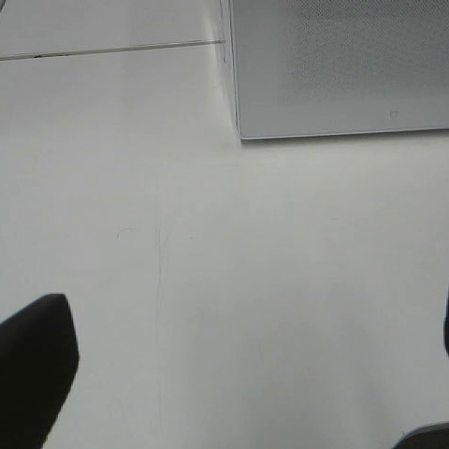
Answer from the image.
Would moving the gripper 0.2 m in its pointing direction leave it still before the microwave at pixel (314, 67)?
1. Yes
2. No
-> 1. Yes
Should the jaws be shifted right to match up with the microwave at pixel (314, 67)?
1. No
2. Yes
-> 2. Yes
